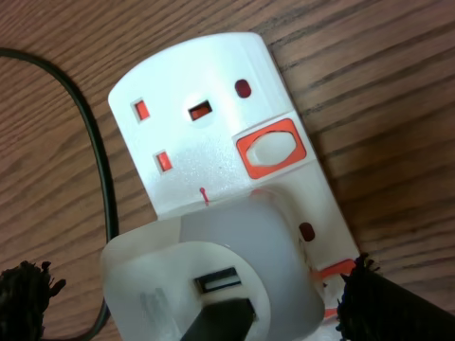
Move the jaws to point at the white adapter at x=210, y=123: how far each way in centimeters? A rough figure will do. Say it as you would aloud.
Zero centimetres to the right, then four centimetres up

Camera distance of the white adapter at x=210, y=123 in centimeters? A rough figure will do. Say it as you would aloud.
Eleven centimetres

